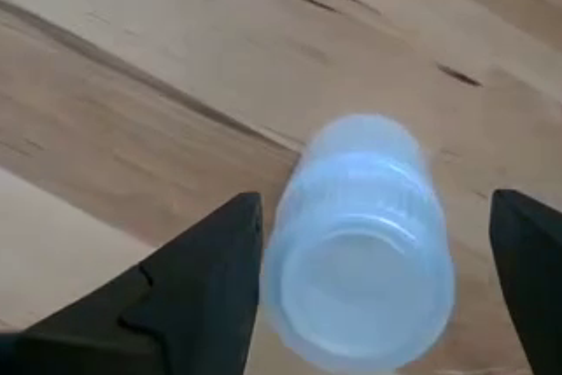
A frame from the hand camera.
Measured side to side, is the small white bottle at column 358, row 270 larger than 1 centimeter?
yes
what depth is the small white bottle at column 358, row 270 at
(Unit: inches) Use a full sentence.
The distance between the lens and the small white bottle at column 358, row 270 is 3.5 inches.
